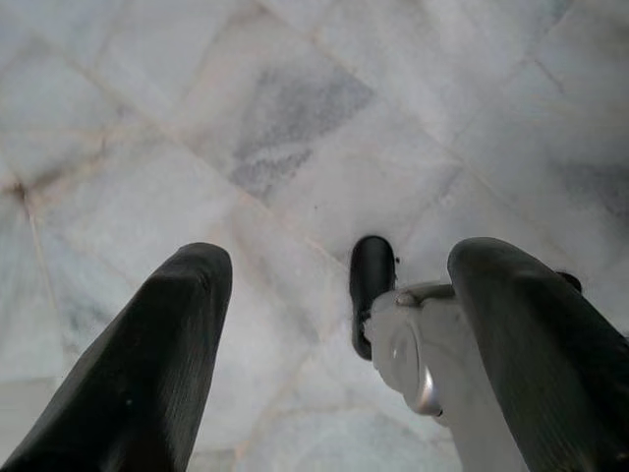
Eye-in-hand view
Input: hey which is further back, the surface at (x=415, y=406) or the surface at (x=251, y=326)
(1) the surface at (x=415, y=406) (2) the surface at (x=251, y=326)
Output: 2
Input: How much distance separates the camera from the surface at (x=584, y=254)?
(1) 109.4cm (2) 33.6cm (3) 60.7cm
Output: 3
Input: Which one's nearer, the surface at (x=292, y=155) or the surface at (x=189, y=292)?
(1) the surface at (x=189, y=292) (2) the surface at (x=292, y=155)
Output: 1
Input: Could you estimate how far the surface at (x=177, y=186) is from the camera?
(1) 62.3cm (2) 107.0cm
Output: 1
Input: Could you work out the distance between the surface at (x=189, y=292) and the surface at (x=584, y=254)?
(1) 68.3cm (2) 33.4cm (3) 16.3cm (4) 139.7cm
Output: 1
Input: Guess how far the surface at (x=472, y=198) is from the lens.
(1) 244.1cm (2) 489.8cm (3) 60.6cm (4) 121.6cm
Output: 3
